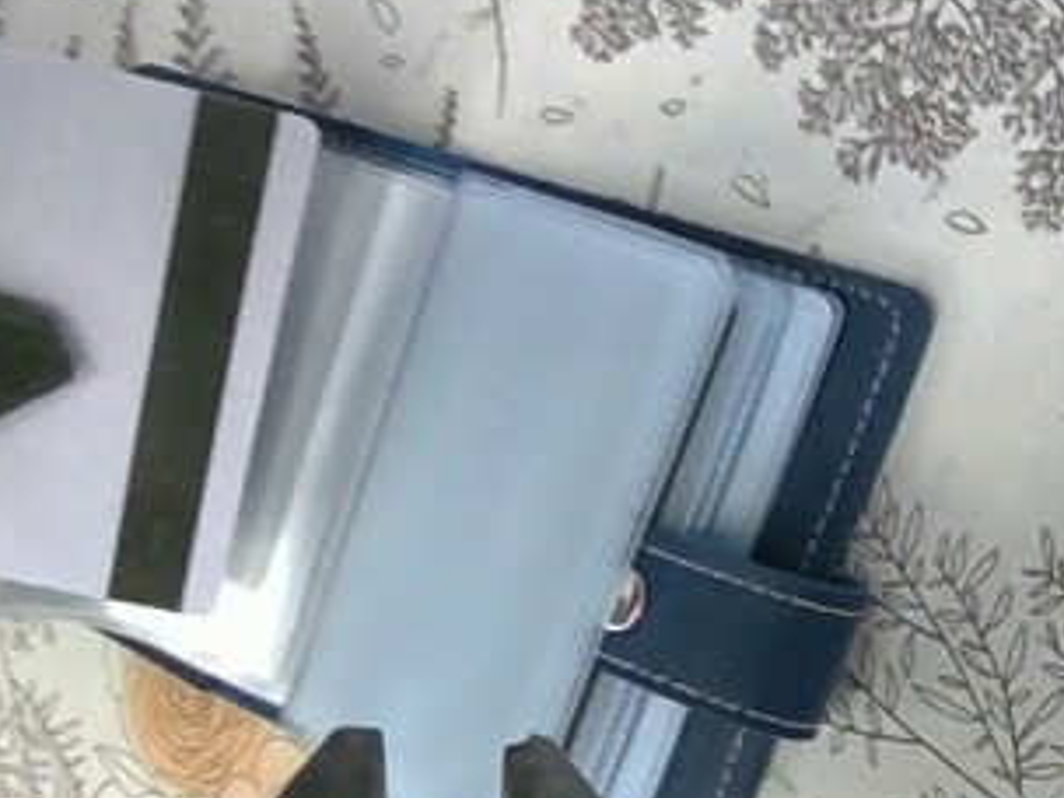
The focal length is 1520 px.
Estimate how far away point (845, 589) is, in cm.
20.0
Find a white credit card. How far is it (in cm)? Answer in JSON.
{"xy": [131, 183], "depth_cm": 23.1}
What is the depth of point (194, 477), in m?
0.25
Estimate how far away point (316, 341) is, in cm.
26.1
